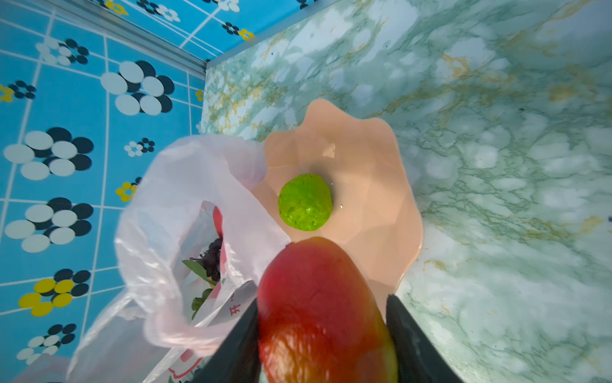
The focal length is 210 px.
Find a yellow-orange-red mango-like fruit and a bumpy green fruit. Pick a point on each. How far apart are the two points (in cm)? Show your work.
Yellow-orange-red mango-like fruit: at (324, 333), depth ~ 6.6 cm
Bumpy green fruit: at (304, 198), depth ~ 26.2 cm
Gap in the image plane ~ 3.6 cm
Depth gap = 26.2 - 6.6 = 19.6 cm
Distance = sqrt(gap in the image plane**2 + depth gap**2) = sqrt(3.6**2 + 19.6**2) = 19.9 cm
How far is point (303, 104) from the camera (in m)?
0.362
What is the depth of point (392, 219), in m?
0.228
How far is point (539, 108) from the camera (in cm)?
18.7
